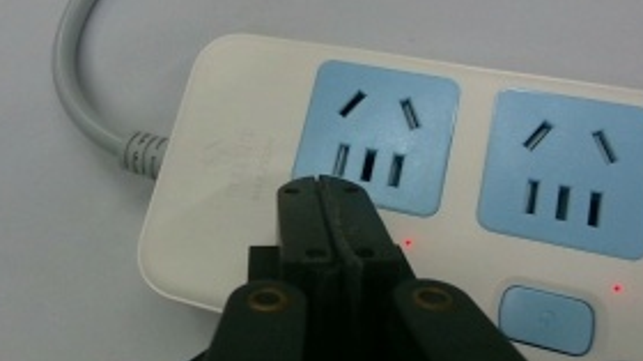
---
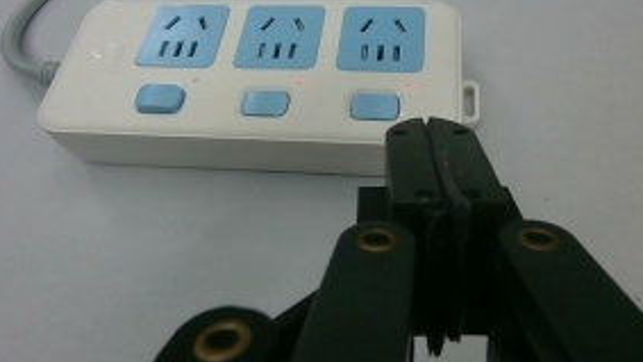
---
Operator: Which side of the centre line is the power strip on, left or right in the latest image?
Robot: left
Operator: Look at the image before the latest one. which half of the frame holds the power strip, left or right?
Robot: right
